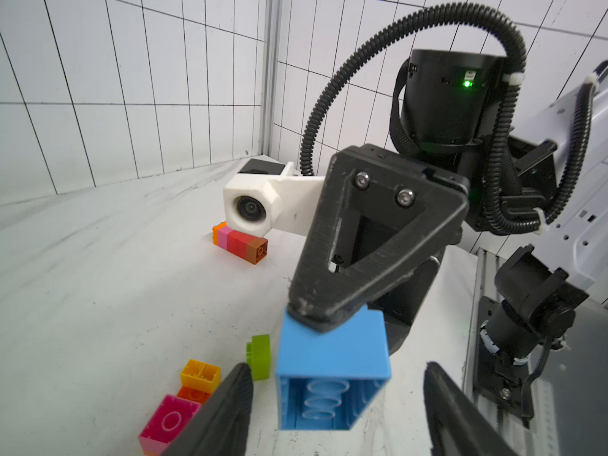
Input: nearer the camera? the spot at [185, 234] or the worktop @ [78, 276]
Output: the worktop @ [78, 276]
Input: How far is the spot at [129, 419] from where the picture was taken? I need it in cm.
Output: roughly 24.6 cm
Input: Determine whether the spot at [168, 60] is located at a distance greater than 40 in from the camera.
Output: no
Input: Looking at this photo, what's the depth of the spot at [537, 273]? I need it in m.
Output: roughly 0.283 m
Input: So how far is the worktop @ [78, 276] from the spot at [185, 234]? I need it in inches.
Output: roughly 5.5 in
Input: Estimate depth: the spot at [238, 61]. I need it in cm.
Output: roughly 70.9 cm
